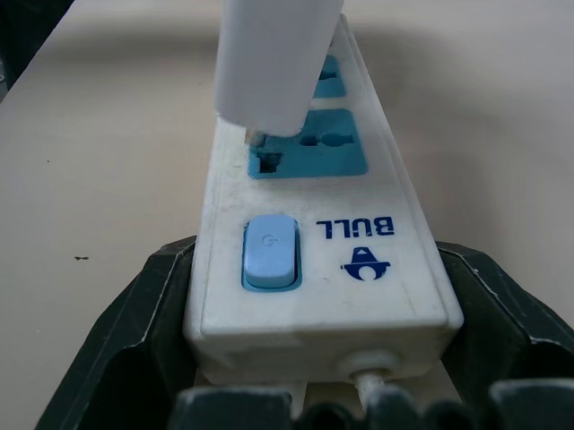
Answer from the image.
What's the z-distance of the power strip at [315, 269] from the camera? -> 72 mm.
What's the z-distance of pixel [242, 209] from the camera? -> 83 mm.
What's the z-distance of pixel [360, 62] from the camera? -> 132 mm.
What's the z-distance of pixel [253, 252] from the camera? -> 73 mm.
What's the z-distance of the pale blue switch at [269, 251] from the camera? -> 73 mm.
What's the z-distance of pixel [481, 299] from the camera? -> 65 mm.
